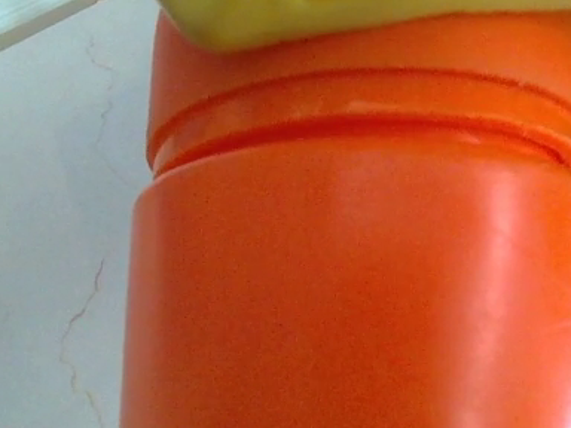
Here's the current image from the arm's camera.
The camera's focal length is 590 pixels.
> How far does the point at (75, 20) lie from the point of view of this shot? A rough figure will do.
About 0.57 m from the camera.
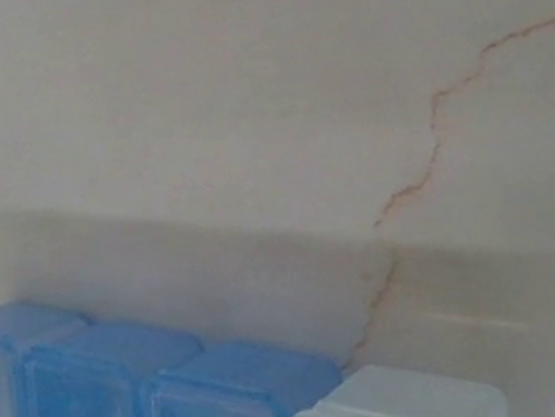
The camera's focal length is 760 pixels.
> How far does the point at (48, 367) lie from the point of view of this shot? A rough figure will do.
About 0.14 m from the camera.
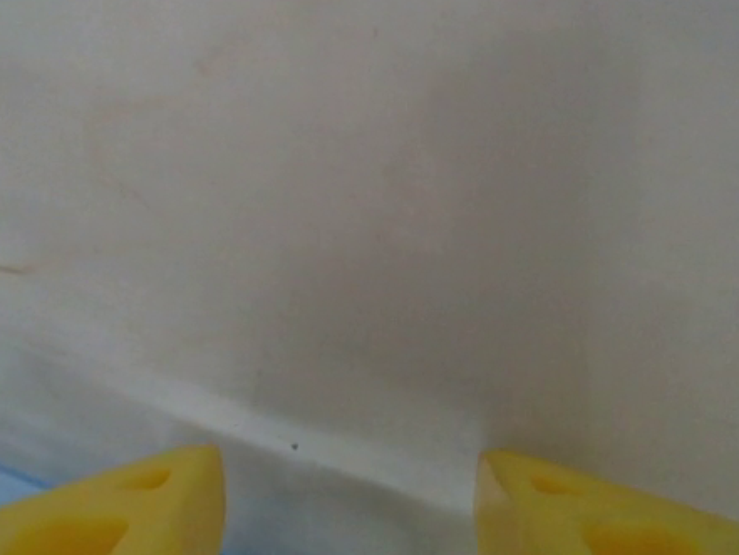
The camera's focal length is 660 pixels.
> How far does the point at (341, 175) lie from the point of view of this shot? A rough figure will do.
About 0.09 m from the camera.
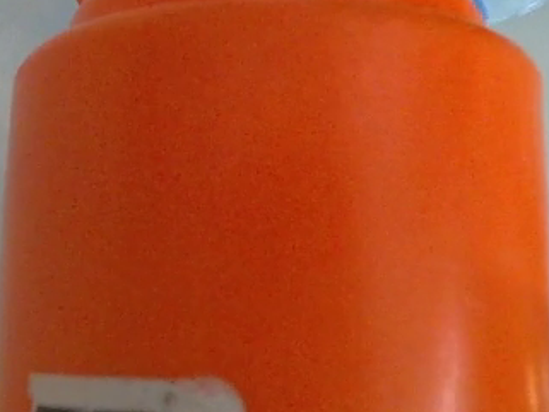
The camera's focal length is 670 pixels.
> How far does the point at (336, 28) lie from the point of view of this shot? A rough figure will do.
About 0.05 m from the camera.
